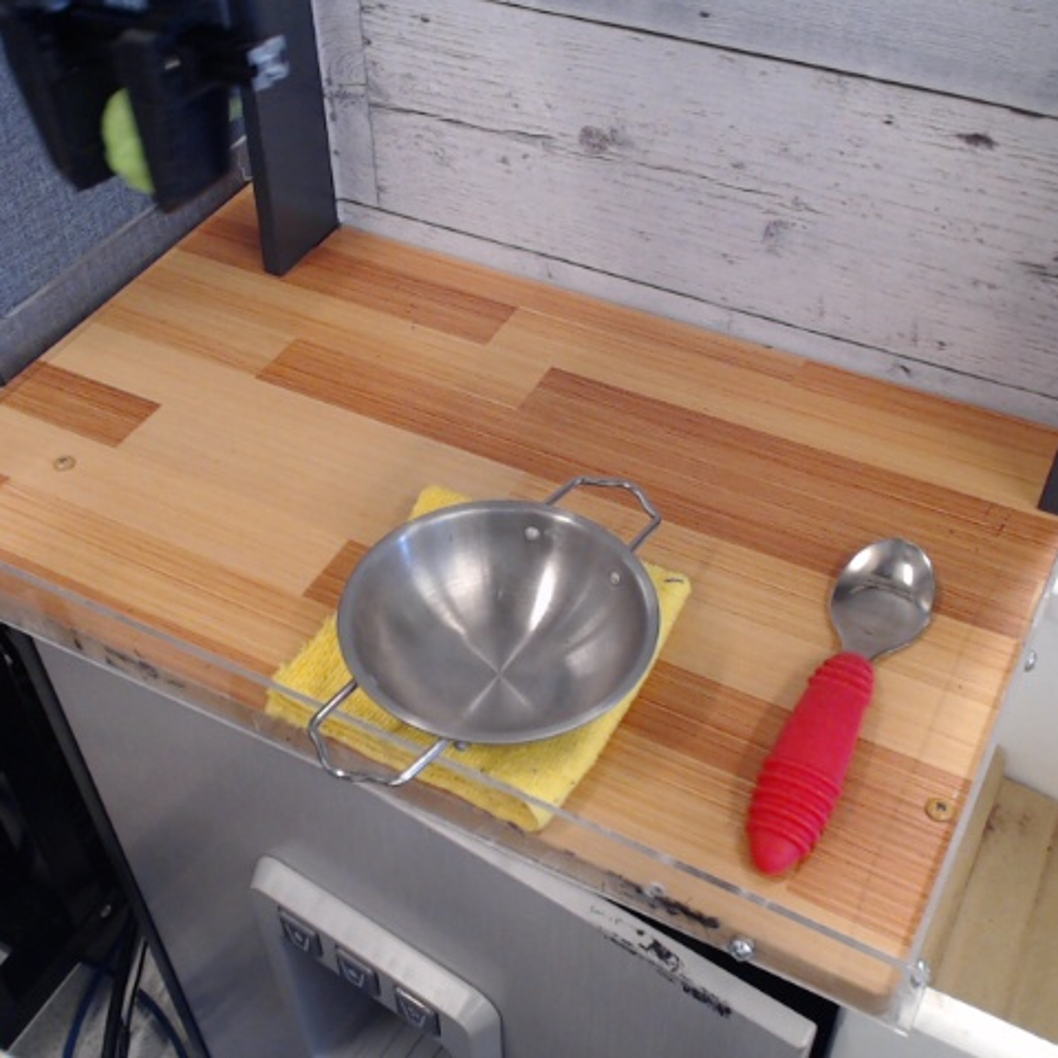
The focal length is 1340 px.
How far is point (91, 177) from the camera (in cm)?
37.9
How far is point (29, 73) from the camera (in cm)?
35.5
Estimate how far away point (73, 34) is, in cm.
35.2
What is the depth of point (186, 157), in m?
0.36
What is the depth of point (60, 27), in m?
0.35
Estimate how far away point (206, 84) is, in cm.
34.6
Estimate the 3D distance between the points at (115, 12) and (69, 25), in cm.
1.3
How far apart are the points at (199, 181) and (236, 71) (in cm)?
4.6
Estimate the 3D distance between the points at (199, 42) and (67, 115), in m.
0.06
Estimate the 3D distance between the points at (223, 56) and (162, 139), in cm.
3.0
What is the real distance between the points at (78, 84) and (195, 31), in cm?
5.0
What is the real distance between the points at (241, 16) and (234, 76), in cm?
1.5
